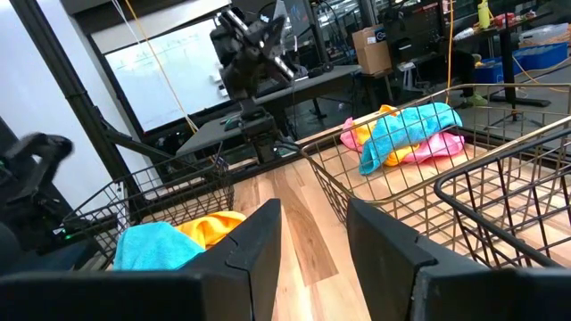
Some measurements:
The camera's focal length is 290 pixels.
The distance separating the turquoise towel at (439, 117) from the fingertips is 0.442 meters.
